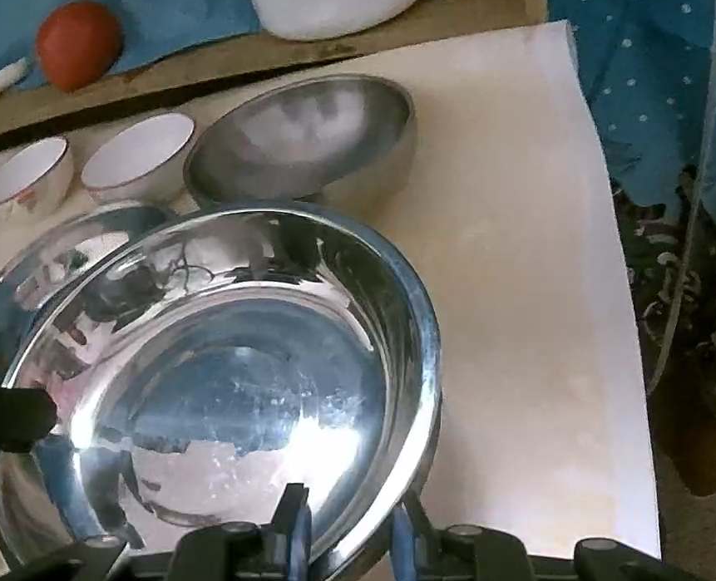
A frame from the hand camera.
Would you say the spot at (x=30, y=46) or the spot at (x=392, y=136) is farther from the camera? The spot at (x=30, y=46).
Would you say the spot at (x=635, y=32) or the spot at (x=470, y=350) is farther from the camera? The spot at (x=635, y=32).
Would you say the spot at (x=558, y=374) or the spot at (x=686, y=238) is farther from the camera? The spot at (x=686, y=238).
Less than 90cm from the camera: is that where the spot at (x=129, y=135) is? Answer yes or no. yes
Distance from the spot at (x=635, y=32) to the spot at (x=30, y=46)? In cm, please. Somewhere around 50.0cm.
